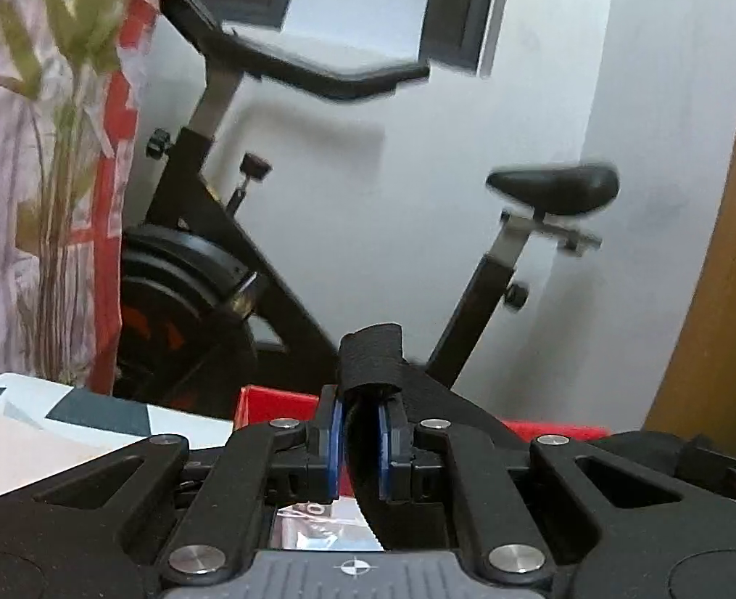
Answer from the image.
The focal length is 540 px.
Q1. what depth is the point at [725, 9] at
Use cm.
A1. 66.4 cm

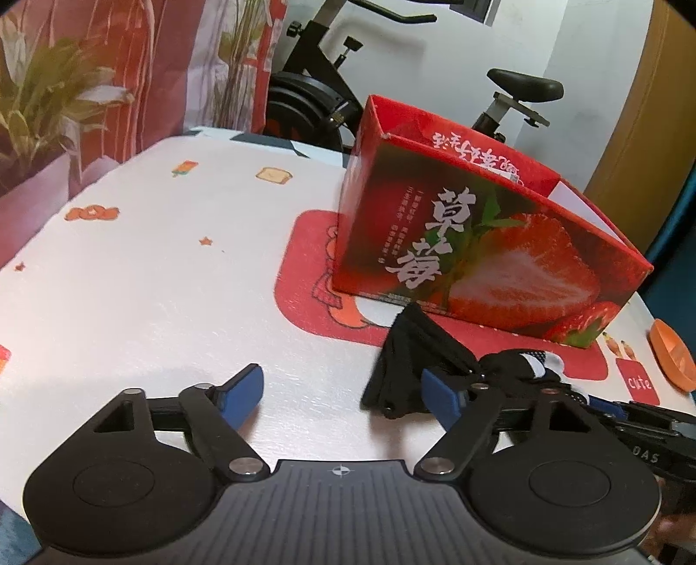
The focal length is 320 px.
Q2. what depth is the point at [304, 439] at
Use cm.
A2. 16.3 cm

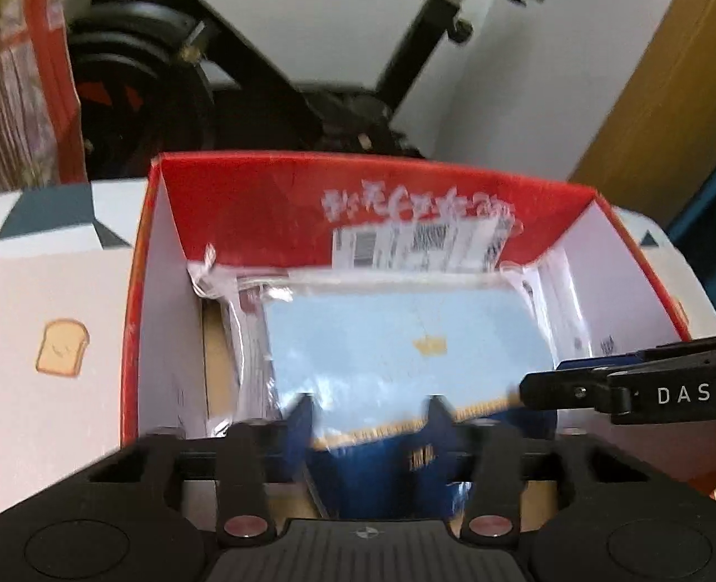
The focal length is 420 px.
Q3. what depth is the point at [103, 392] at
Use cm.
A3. 22.4 cm

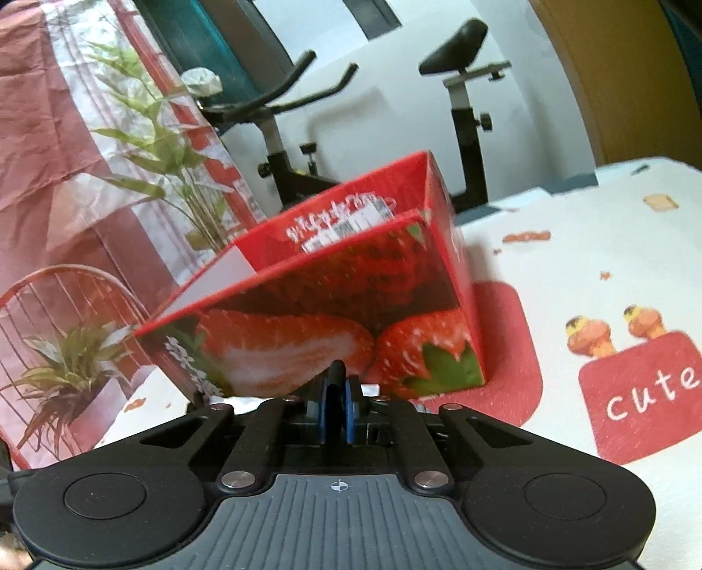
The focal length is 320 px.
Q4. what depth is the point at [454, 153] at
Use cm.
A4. 100.8 cm

